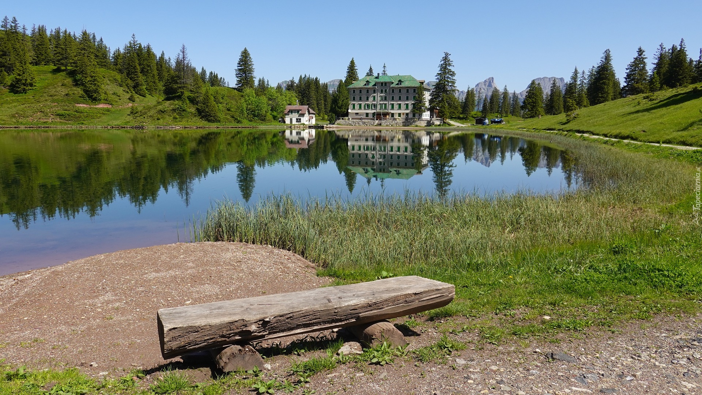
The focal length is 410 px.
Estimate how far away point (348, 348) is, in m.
5.840
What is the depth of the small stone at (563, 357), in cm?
516.4
